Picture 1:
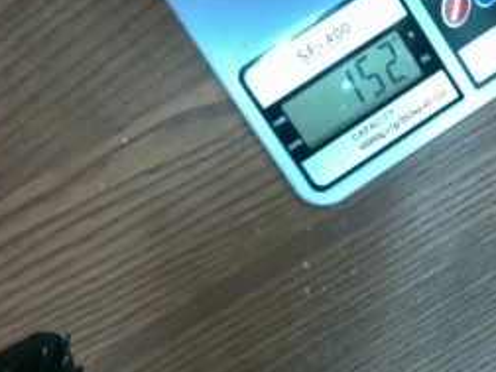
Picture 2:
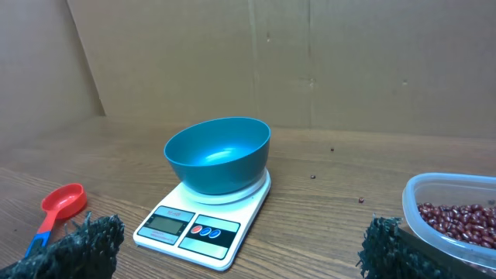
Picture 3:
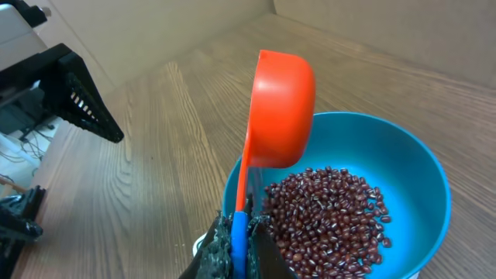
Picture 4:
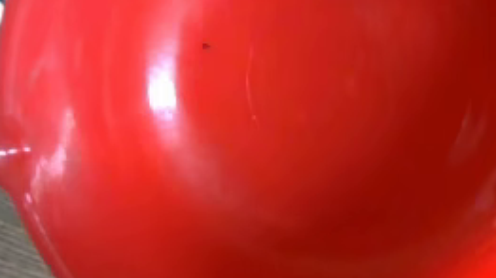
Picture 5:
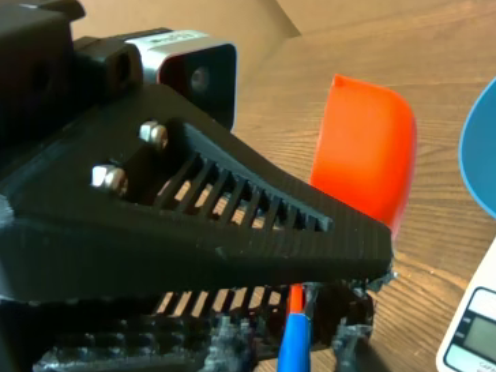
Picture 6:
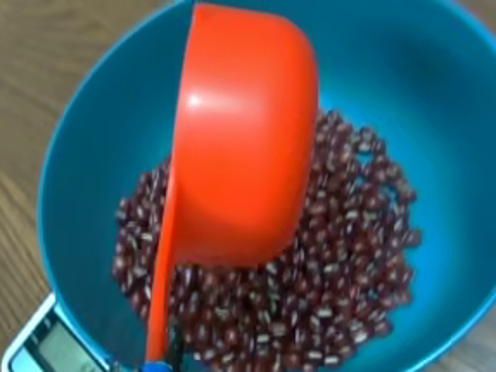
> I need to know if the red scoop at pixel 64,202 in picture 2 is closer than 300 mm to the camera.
No
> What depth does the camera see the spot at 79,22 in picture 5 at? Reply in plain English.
Approximately 827 mm.
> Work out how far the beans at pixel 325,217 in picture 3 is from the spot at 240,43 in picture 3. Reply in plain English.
About 669 mm apart.
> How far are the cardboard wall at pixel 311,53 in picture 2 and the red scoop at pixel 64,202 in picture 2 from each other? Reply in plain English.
Looks like 574 mm.
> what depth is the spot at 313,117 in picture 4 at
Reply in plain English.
Approximately 96 mm.
